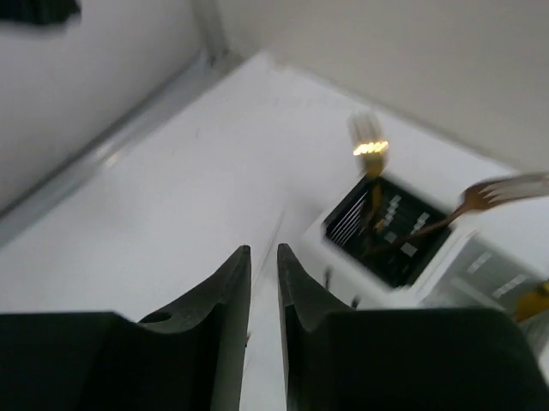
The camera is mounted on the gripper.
the spot at column 521, row 142 z distance from camera - 41 cm
distance from camera to the spot at column 274, row 393 - 33 cm
the spot at column 439, row 74 observed depth - 42 cm
